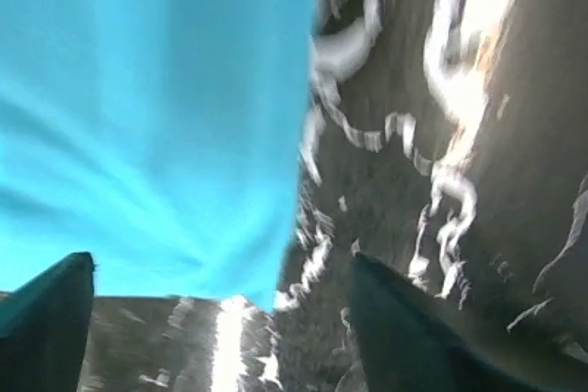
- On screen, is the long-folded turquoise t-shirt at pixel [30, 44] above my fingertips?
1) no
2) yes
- 2)
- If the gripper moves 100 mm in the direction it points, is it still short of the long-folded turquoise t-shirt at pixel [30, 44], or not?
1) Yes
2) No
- 2)
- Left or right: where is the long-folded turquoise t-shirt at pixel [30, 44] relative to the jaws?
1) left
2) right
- 1)
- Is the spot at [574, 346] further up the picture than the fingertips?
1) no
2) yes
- 1)
